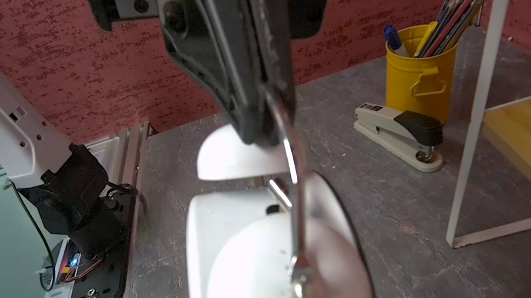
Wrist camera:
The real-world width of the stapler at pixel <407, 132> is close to 2.4in.
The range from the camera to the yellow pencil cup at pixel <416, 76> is 17.5in.
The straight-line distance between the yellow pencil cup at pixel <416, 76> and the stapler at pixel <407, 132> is 2.7in.
